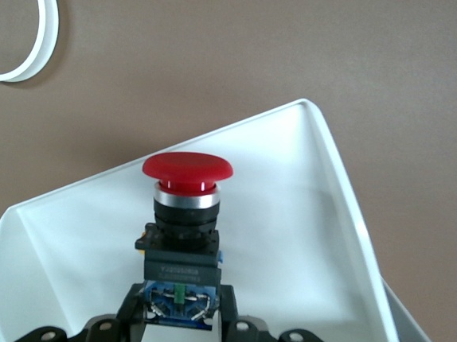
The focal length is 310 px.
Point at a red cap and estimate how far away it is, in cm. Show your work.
Location: (187, 174)
Endpoints: (146, 174), (232, 174)
Apparent size = 232 - 146 = 86 px
Real size ≈ 3.8 cm
Depth = focal length × real size / apparent size = 310 × 3.8 / 86 = 13.7 cm
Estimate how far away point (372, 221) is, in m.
0.349
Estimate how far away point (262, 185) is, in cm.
23.0
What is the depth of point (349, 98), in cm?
32.4
